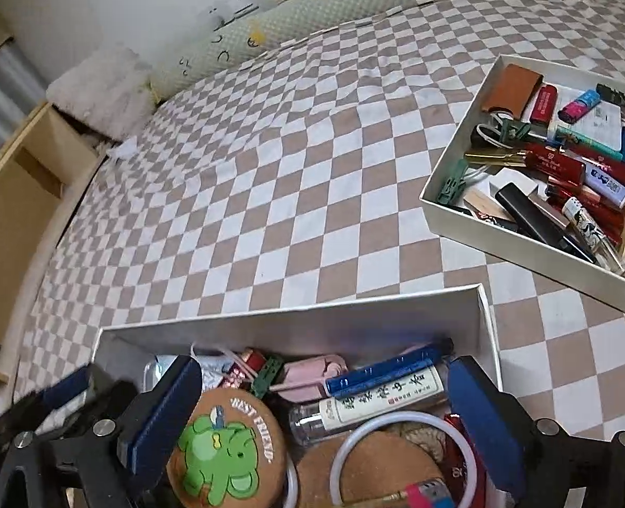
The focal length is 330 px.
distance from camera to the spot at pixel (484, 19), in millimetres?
The depth is 442mm.
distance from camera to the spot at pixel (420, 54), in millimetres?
The depth is 456mm.
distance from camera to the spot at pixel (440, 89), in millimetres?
The depth is 374mm.
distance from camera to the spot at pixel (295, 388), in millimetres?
The depth is 197mm.
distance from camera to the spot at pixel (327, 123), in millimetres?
The depth is 423mm.
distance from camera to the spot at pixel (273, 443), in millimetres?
The depth is 166mm.
